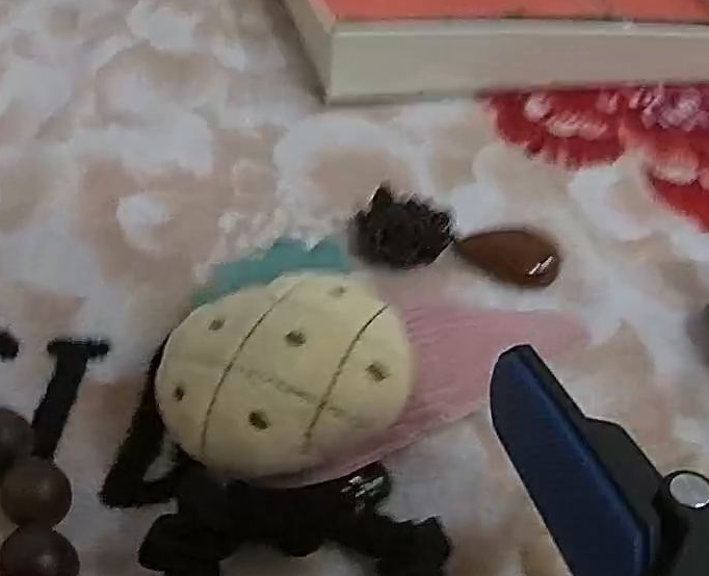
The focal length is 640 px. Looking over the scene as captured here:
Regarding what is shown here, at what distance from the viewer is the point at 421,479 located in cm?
16.9

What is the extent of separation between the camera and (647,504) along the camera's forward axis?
7.9 centimetres

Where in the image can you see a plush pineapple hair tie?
[277,376]

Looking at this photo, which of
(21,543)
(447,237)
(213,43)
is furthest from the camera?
(213,43)

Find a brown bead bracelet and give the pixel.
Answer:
[15, 549]

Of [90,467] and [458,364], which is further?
[458,364]

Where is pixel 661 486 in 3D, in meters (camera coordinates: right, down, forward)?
(0.045, 0.029, 0.082)

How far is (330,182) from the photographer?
237mm

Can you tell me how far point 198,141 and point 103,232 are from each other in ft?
0.189

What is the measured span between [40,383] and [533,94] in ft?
0.805

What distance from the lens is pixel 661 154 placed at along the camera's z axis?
0.275 meters

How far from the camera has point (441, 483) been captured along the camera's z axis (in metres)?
0.168

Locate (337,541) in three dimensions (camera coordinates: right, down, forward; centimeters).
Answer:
(-0.2, 6.2, 15.0)

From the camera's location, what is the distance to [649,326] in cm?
21.1

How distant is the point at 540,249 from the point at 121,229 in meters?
0.147

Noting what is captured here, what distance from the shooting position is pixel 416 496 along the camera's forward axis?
0.542 ft

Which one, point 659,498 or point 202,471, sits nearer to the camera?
point 659,498

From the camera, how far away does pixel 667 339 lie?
0.682 feet

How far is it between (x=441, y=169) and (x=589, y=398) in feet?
0.353
